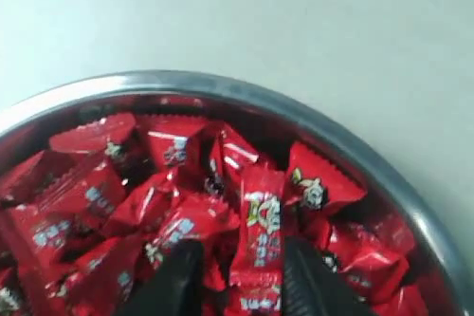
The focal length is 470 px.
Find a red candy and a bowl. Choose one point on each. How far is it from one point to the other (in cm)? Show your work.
Red candy: pixel (325, 190), depth ≈ 16.7 cm
Bowl: pixel (275, 120), depth ≈ 16.2 cm
Difference across the image ≈ 3.1 cm
Depth difference = 16.7 − 16.2 = 0.5 cm
Distance = √(difference across the image² + depth difference²) = √(3.1² + 0.5²) = 3.1 cm
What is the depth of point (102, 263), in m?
0.163
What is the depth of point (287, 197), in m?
0.163
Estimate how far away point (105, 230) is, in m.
0.181
